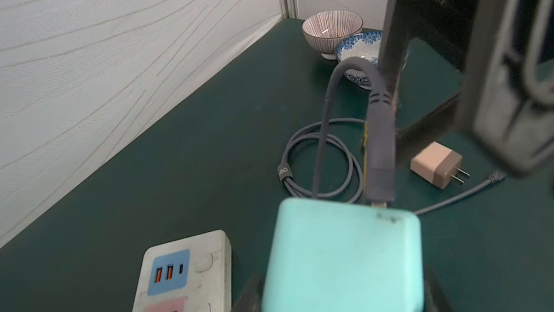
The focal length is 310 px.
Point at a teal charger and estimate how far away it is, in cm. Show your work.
Location: (342, 303)
Edges: (261, 300), (423, 307)
Size in the image = √((423 - 261)² + (307 - 300)²) = 162 px
Real size ≈ 4.1 cm
Distance = focal length · real size / size in the image = 310 · 4.1 / 162 = 7.8 cm
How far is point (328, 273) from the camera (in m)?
0.079
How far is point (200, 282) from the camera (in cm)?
27.7
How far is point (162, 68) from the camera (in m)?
0.520
